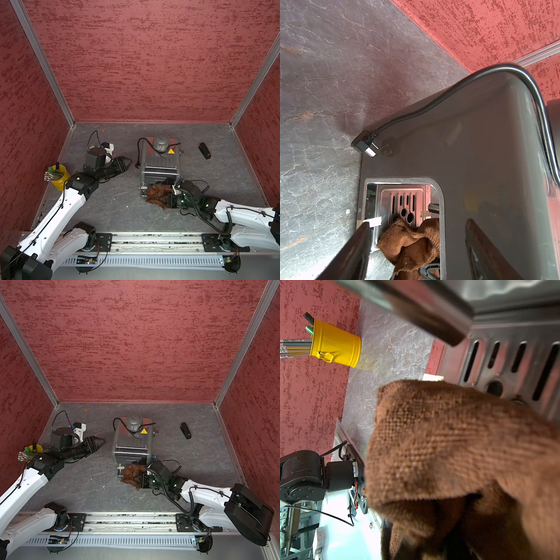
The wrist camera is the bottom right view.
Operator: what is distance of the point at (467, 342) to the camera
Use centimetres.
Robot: 12.9 centimetres
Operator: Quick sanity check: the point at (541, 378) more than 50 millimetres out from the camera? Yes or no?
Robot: yes
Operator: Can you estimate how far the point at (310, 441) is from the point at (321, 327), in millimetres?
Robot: 389 millimetres
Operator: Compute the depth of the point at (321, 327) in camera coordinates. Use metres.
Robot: 0.422 metres
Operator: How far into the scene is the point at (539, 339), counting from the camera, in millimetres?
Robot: 89 millimetres
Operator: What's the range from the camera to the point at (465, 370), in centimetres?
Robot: 12.9 centimetres
